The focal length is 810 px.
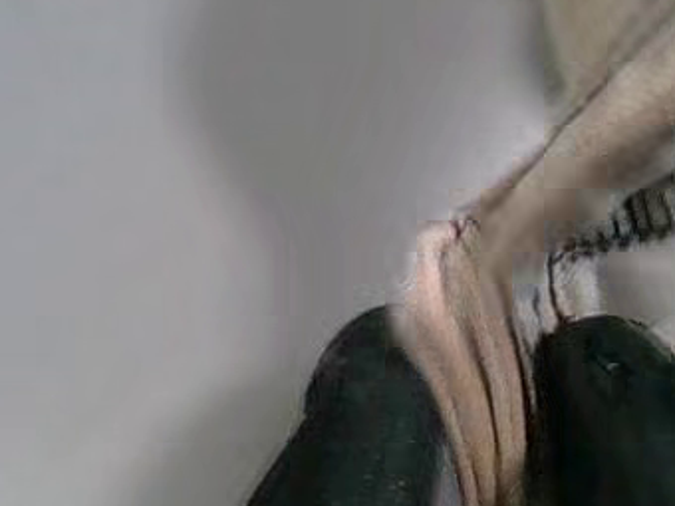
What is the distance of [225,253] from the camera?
191 mm

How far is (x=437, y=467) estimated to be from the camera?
0.07 meters

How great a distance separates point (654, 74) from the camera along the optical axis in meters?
0.07

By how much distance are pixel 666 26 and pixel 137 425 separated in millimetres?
128

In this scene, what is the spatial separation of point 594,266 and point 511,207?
0.02 metres

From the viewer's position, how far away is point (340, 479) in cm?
6.6

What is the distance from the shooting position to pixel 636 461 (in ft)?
0.21

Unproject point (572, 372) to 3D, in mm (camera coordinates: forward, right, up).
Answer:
(77, 23, -12)

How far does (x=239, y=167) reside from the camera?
7.97 inches

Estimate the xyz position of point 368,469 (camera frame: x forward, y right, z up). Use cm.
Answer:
(6.6, 0.3, -1.8)

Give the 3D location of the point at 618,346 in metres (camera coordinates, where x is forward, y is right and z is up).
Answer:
(0.077, 0.027, -0.009)

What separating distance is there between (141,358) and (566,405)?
120mm

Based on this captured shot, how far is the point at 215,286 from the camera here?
0.19m

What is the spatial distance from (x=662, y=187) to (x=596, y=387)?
0.092 feet

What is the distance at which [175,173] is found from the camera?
20.0cm

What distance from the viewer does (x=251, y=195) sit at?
0.20 metres
